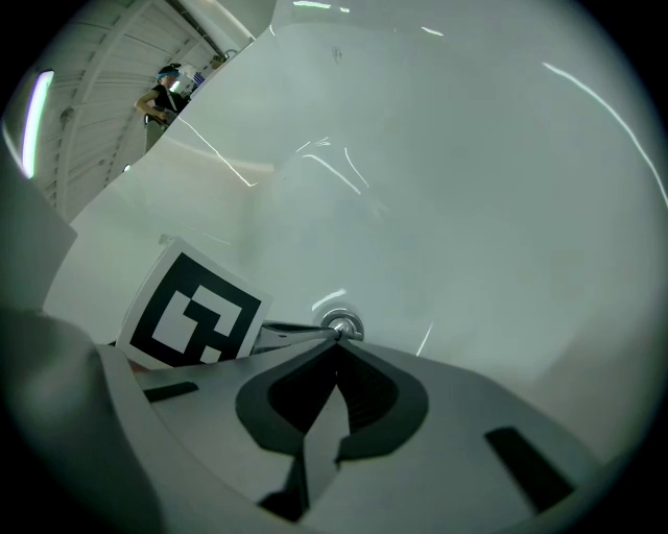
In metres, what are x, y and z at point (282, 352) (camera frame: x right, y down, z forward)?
(-0.031, 0.050, 0.082)

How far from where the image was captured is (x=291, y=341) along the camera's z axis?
0.11 meters

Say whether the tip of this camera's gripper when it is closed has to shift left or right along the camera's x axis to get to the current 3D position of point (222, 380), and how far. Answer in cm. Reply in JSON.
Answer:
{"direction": "left", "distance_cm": 4.1}

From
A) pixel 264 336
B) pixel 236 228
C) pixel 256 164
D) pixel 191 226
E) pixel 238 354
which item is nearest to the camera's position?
pixel 238 354

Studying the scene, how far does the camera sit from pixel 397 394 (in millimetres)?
49

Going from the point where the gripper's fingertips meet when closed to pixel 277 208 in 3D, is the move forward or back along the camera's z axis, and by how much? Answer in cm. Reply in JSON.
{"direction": "forward", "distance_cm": 30.2}

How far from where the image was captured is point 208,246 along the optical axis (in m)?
0.33

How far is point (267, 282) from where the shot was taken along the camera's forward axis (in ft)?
1.03

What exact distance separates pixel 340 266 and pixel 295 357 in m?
0.17

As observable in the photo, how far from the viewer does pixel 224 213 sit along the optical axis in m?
0.42

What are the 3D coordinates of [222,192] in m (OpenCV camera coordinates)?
(-0.397, -0.257, 0.458)

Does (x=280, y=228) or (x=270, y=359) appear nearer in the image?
(x=270, y=359)

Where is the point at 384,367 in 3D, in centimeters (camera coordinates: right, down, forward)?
(2.3, 4.9, 6.5)

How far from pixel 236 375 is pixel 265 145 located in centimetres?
74.8

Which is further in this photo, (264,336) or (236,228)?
(236,228)

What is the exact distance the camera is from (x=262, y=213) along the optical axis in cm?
43.6

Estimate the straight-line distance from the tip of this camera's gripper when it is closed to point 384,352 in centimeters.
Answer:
4.4

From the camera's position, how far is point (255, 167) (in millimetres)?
546

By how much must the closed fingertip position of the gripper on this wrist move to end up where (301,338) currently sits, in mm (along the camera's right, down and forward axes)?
(-21, 7, 15)

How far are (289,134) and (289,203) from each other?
0.36 meters

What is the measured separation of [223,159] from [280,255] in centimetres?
56.6

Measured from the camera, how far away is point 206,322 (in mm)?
60

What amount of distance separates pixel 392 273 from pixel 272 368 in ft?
0.57

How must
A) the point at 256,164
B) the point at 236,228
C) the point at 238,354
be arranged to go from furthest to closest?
the point at 256,164 → the point at 236,228 → the point at 238,354

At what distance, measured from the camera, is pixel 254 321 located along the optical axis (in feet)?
0.25

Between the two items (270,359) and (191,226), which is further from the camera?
(191,226)
